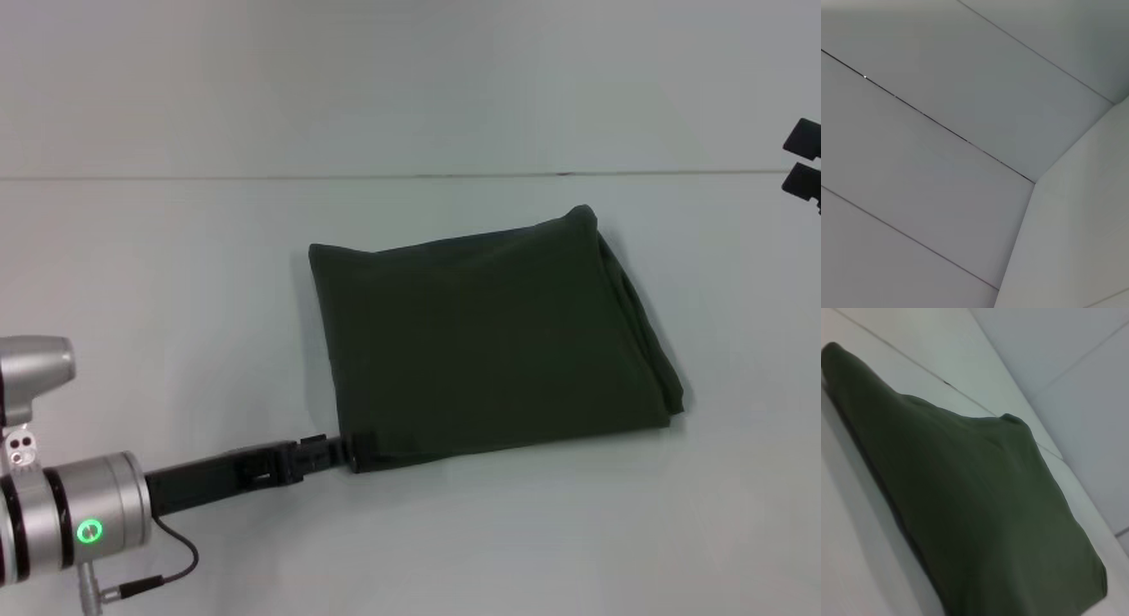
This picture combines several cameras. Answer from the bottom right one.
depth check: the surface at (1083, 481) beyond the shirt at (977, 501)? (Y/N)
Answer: Y
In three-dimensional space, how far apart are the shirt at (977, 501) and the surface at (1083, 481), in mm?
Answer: I'd say 698 millimetres.
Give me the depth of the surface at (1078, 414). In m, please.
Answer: The camera is 0.920 metres from the surface at (1078, 414).
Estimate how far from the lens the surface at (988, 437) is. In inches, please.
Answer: It's roughly 12.5 inches from the lens.
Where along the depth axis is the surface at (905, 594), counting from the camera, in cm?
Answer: Somewhere near 20.2 centimetres.
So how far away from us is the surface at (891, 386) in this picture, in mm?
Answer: Around 355 millimetres.
